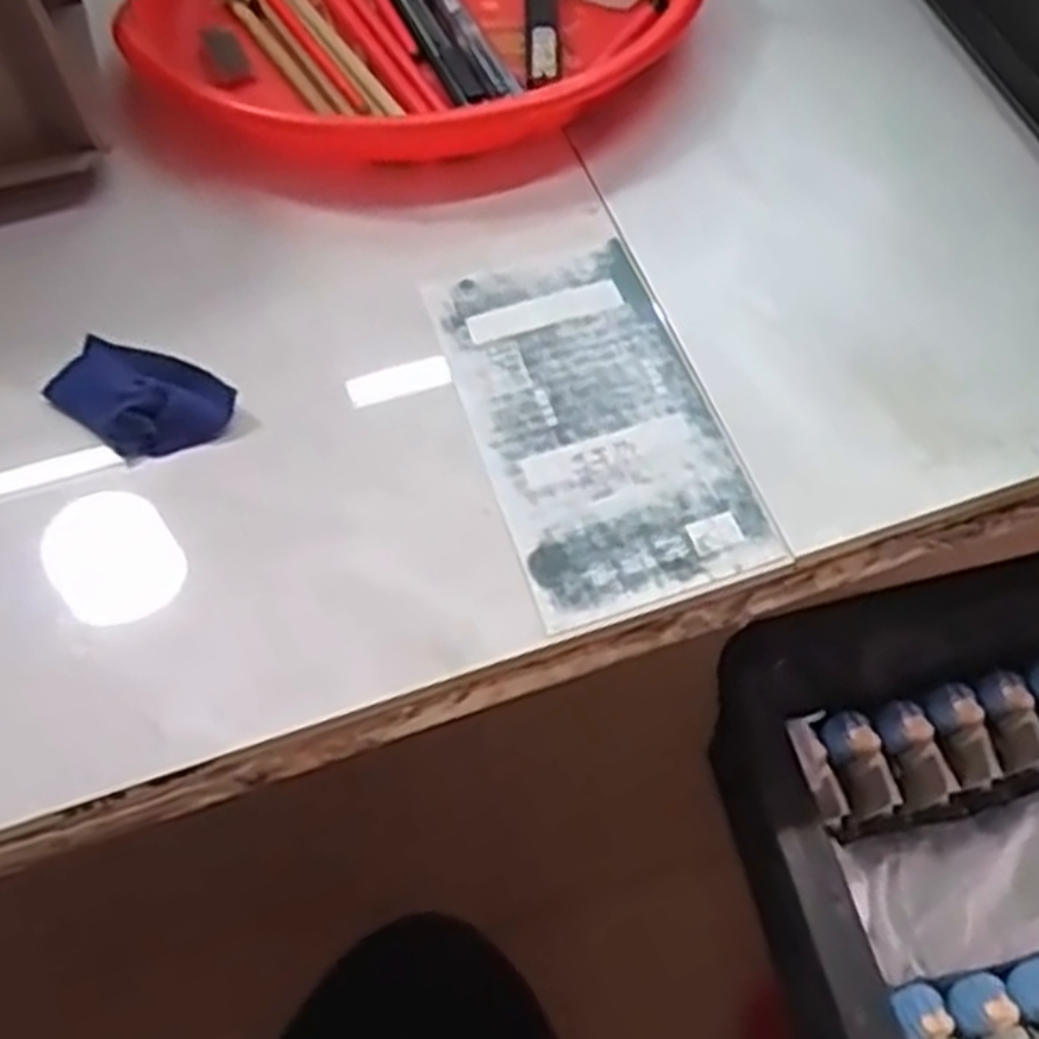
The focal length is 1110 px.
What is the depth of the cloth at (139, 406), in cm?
37.7
